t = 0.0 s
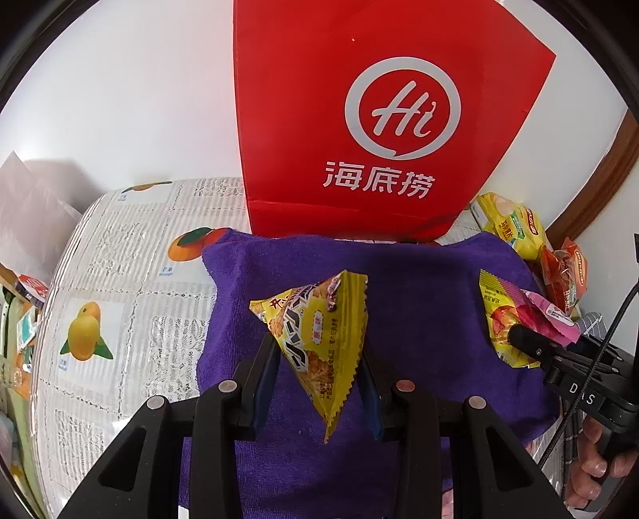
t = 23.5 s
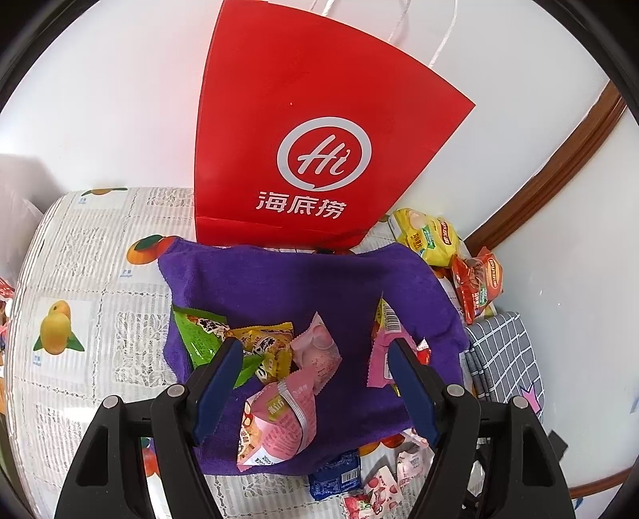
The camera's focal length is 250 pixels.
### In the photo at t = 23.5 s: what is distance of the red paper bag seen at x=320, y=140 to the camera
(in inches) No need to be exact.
7 inches

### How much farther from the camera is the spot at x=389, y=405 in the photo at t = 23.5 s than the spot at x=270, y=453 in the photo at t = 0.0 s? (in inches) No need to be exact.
5 inches

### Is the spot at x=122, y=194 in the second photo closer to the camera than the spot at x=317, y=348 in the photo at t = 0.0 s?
Nope

